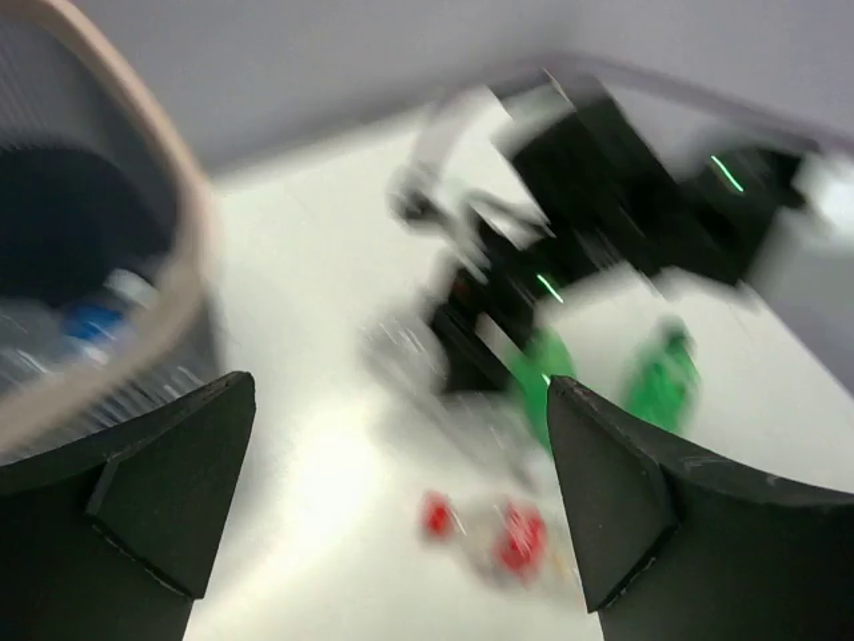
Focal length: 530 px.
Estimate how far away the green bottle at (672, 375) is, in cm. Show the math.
True span ≈ 6.1 cm
Opposite edges: (639, 362), (697, 385)
Span in pixels = √((697 - 639)² + (385 - 362)²) = 62 px
Distance from the camera = focal length · true span / span in pixels = 530 · 6.1 / 62 = 52.1 cm
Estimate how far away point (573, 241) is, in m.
0.350
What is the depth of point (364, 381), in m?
0.521
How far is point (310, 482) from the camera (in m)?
0.469
